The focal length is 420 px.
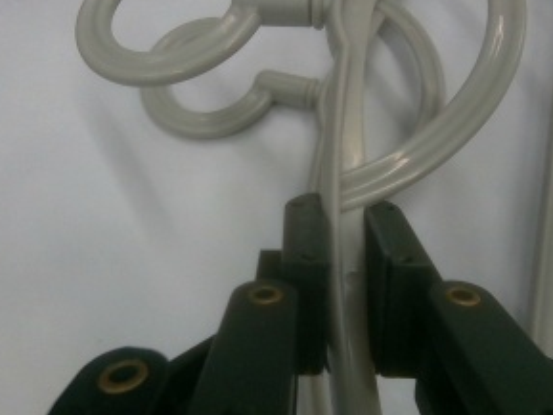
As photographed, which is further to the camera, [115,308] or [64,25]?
[64,25]

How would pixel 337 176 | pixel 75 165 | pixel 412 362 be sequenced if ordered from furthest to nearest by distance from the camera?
pixel 75 165 → pixel 337 176 → pixel 412 362

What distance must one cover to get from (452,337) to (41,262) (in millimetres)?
163

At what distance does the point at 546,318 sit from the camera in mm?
151

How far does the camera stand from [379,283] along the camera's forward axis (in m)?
0.08

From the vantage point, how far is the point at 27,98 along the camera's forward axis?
197mm

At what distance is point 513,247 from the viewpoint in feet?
0.53

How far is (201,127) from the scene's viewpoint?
0.18 metres

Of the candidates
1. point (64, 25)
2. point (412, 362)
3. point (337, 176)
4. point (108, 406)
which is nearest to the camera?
point (108, 406)

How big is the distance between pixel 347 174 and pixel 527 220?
10.6cm

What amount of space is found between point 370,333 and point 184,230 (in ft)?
0.35

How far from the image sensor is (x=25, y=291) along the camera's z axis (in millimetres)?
168

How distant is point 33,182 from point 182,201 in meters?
0.07

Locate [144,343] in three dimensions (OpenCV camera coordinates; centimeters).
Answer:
(-4.9, 5.1, 15.9)

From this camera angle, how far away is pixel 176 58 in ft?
0.34

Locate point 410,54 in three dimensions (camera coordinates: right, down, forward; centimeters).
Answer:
(6.4, -7.3, 19.4)

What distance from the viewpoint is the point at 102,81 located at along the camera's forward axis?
0.653ft

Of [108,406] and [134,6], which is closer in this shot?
[108,406]

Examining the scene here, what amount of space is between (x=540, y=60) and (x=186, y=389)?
212 mm

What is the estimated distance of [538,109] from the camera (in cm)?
18.1

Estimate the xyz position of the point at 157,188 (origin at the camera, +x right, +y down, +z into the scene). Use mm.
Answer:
(-50, -8, 179)

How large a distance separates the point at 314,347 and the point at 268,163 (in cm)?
11.4

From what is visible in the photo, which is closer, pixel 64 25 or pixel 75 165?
pixel 75 165
